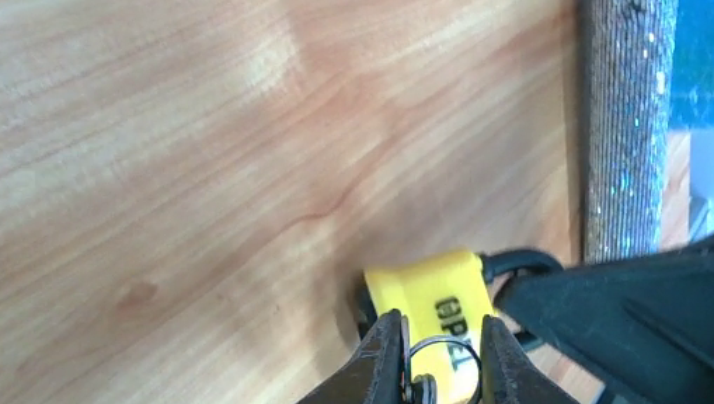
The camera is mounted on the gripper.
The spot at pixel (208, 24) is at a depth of 149 mm.
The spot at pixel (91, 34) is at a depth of 132 mm.
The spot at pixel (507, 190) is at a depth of 256 mm.
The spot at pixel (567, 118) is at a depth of 289 mm.
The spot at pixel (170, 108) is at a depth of 145 mm.
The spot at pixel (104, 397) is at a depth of 143 mm.
